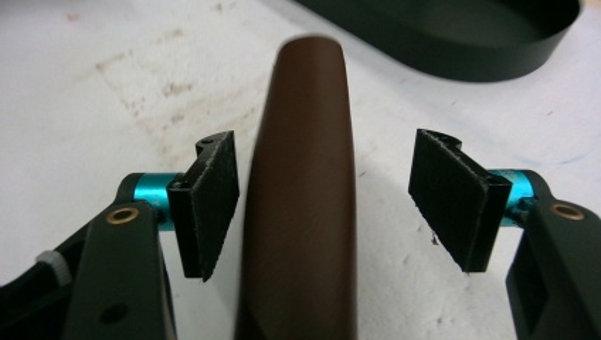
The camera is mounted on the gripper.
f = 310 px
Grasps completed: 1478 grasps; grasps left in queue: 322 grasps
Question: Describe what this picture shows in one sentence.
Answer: A long, smooth brown object sits between the two black jaws of a gripper above a scuffed white surface, with part of a dark, round-ended tray or pan behind it.

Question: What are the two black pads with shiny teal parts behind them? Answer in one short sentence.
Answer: They are the jaws of the gripper.

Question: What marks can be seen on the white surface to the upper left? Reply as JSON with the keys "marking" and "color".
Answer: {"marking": "smudges and scuffs", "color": "brownish"}

Question: How much greater is the camera distance to the surface at x=167, y=112 than to the surface at x=72, y=204, in cm?
Answer: 3.9 centimeters

Question: How far from the camera would you say the point seen at x=302, y=234 is, in cm?
Answer: 9.9 centimeters

Question: Distance of the surface at x=20, y=99 relative to the surface at x=72, y=199, in cm?
Answer: 11.3 centimeters

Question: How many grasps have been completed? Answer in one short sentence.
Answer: 1478 grasps have been completed.

